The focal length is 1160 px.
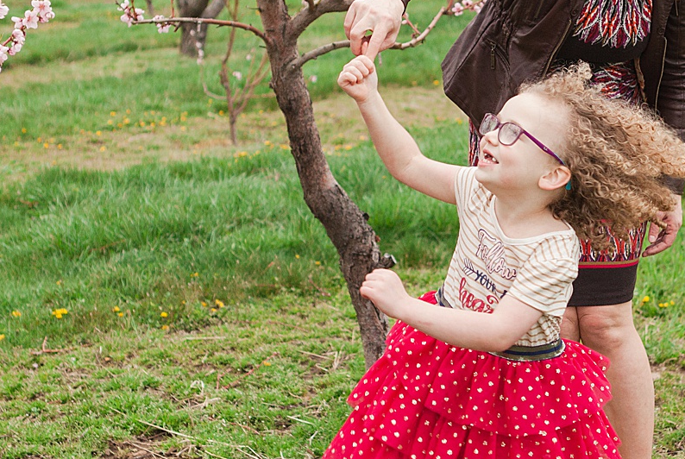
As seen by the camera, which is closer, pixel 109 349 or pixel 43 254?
pixel 109 349

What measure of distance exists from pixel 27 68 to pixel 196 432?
8.42 metres

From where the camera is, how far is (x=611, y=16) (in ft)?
8.66

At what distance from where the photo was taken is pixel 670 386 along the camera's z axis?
3922 millimetres

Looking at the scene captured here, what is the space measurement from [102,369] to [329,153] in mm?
3206

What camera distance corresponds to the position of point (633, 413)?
2880mm

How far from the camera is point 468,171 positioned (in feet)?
7.59

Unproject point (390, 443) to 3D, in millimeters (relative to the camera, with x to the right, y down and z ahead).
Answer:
(93, 409, 2228)

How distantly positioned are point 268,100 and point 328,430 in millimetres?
6069

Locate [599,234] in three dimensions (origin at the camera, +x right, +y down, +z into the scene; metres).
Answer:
(0.53, 0.01, 2.34)

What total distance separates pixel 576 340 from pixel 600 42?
0.74m

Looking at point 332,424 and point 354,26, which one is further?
point 332,424

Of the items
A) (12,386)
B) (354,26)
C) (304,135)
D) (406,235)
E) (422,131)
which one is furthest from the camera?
(422,131)

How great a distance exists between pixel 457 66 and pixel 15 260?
3.22 m

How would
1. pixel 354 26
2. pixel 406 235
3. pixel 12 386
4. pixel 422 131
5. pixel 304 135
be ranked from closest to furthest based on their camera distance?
pixel 354 26 < pixel 304 135 < pixel 12 386 < pixel 406 235 < pixel 422 131

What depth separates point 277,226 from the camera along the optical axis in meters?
5.51

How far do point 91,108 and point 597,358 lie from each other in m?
7.32

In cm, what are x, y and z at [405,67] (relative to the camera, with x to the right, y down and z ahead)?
(53, -137, 978)

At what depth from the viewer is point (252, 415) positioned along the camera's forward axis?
3870mm

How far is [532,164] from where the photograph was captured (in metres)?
2.11

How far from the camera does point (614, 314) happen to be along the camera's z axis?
2818 millimetres

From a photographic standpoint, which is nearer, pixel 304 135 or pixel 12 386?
pixel 304 135

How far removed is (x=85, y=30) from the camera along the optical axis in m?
13.1
